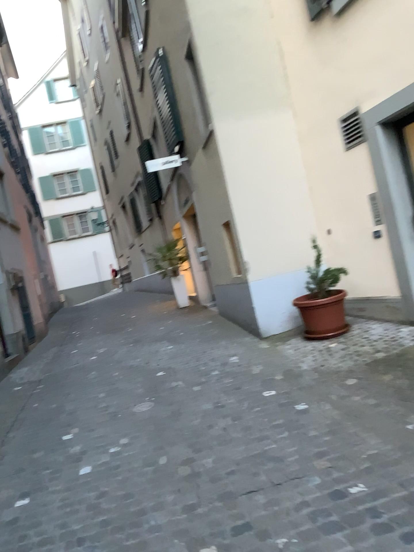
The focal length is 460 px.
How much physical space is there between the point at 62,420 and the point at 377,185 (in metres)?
3.74

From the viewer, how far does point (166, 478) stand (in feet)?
8.93

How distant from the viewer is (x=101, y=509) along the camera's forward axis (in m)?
2.53

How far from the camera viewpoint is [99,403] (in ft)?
14.3

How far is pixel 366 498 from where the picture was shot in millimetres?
2188

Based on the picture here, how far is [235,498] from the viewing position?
2398mm

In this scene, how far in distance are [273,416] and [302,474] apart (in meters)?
0.82

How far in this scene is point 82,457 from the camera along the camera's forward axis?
3248 mm

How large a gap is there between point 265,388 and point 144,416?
3.40ft

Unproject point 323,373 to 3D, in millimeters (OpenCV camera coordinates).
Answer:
(1014, 890, 3963)

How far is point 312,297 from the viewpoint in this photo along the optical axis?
4.96 metres

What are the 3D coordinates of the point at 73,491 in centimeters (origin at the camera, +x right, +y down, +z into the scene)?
(-80, 134, 278)

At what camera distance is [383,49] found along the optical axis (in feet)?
14.2

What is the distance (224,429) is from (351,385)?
107 cm

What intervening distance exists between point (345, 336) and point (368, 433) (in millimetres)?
2061

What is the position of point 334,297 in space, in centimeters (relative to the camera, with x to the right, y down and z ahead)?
(137, 29, 489)

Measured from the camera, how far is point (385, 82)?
14.3 ft
